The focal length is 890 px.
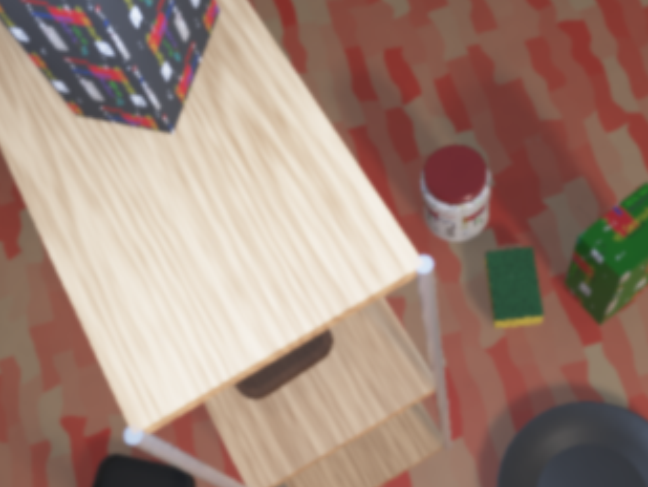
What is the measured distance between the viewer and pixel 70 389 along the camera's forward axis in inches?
43.78

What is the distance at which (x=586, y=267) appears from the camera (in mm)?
960

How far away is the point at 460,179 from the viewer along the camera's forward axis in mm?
1012

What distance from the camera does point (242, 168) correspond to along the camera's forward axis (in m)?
0.526

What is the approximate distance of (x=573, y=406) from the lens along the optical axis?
0.993m

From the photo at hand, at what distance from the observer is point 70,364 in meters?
1.125

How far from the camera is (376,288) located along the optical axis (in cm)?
48.5

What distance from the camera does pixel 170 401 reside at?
47.8cm

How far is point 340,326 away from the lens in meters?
0.779
